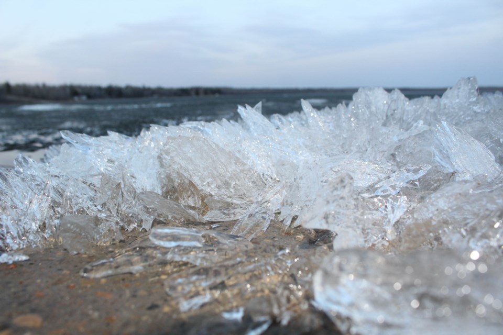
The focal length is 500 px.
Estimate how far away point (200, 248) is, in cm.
43.3
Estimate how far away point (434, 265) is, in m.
0.315
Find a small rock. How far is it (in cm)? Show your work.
Pixel: (28, 320)
Endpoints: (12, 320), (41, 321)
Span in pixels = √((41 - 12)² + (321 - 320)²) = 29 px
Real span ≈ 2.0 cm
Depth = focal length · real span / span in pixels = 500 · 2.0 / 29 = 34.5 cm
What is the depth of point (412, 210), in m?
0.467
